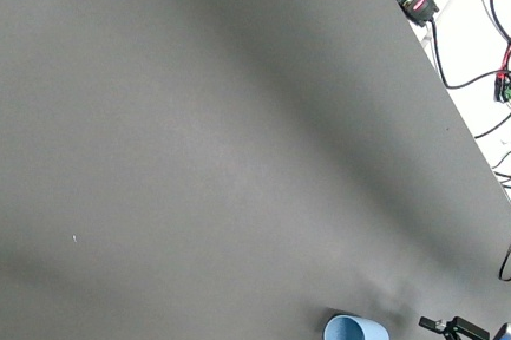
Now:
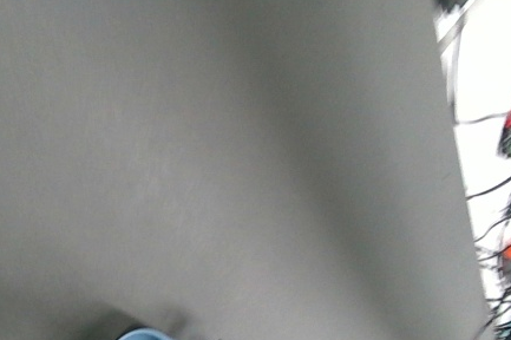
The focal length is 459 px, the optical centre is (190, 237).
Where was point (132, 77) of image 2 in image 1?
[226, 127]
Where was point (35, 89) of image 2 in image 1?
[183, 146]
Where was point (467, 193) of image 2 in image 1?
[473, 135]
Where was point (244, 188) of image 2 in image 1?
[296, 170]
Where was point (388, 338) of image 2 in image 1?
[423, 252]
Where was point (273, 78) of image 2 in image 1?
[303, 104]
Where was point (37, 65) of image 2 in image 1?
[182, 135]
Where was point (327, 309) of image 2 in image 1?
[366, 237]
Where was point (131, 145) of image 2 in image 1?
[229, 161]
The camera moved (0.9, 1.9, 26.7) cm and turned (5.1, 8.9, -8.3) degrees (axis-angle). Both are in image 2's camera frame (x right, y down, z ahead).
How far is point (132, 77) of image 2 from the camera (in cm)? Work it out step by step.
Match in image 1: (226, 127)
Lens distortion: small
Corrected for the turn = (226, 127) rotated by (-5.1, -8.9, 8.3) degrees = (167, 171)
Shift in y = 171 - 77 = 94 px
Pixels from centre = 171 - 237 = -66 px
Depth = (focal length · move down - pixels from centre · move ahead) / shift = (459 · 1.9 - (-66) · 26.7) / 94 = (872.1 - (-1762.2)) / 94 = 2634.3 / 94 = 28.0 cm
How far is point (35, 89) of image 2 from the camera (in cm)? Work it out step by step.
Match in image 1: (183, 146)
Lens distortion: small
Corrected for the turn = (183, 146) rotated by (-5.1, -8.9, 8.3) degrees = (122, 182)
Shift in y = 182 - 89 = 93 px
Pixels from centre = 182 - 237 = -55 px
Depth = (focal length · move down - pixels from centre · move ahead) / shift = (459 · 1.9 - (-55) · 26.7) / 93 = (872.1 - (-1468.5)) / 93 = 2340.6 / 93 = 25.2 cm
